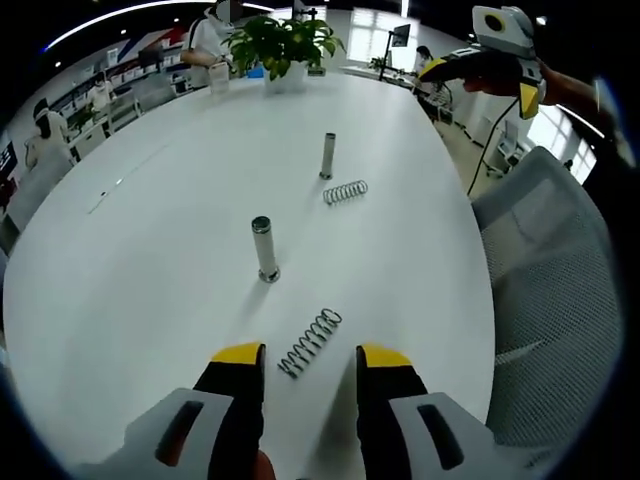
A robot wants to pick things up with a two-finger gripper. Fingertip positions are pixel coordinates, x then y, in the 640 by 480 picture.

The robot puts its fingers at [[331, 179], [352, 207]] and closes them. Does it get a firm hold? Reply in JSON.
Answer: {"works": false, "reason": "blocked"}

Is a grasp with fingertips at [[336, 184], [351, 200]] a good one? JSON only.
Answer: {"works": true}

